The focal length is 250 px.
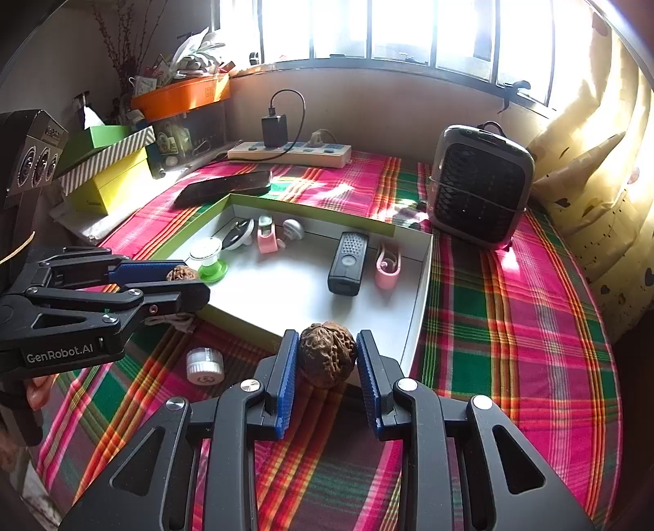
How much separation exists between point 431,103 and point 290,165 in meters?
0.33

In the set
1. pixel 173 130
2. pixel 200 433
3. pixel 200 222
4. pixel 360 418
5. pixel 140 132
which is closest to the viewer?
pixel 200 433

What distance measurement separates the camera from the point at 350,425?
141mm

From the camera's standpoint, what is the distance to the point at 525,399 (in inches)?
5.35

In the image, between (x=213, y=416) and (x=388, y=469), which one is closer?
(x=213, y=416)

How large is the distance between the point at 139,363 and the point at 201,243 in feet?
0.42

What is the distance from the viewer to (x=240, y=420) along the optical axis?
6.2 centimetres

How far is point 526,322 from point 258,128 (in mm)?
712

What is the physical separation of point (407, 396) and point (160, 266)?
15.9 cm

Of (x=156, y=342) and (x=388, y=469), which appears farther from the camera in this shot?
(x=156, y=342)

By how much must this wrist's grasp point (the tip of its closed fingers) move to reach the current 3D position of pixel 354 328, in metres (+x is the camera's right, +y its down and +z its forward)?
(0.022, 0.006, 0.064)

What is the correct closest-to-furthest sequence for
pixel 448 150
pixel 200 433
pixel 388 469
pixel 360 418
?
1. pixel 200 433
2. pixel 388 469
3. pixel 360 418
4. pixel 448 150

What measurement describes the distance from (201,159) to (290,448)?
0.63 metres

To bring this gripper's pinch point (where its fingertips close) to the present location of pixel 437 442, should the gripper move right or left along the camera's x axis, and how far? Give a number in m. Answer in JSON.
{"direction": "right", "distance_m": 0.029}

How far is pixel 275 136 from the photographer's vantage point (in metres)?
0.44

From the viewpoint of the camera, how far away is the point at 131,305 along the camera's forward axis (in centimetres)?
9.0

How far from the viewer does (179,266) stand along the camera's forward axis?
5.68 inches

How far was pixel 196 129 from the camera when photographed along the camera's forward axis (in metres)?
0.50

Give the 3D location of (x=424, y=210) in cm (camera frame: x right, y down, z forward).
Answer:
(13.9, -8.9, 32.3)

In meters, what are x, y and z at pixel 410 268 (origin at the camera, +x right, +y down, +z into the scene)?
(0.084, -0.005, 0.238)

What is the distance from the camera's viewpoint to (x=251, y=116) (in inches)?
22.52

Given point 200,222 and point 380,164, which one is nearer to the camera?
point 200,222

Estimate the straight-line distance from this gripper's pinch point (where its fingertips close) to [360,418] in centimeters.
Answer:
6.4

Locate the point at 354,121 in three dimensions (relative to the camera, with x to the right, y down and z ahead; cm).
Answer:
(6.9, -35.1, 49.8)

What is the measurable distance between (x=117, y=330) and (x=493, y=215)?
31.9cm

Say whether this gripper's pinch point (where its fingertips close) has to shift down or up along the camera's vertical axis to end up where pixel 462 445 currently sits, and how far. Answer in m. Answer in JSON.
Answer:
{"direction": "down", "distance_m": 0.019}

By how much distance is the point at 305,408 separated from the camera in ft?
0.49
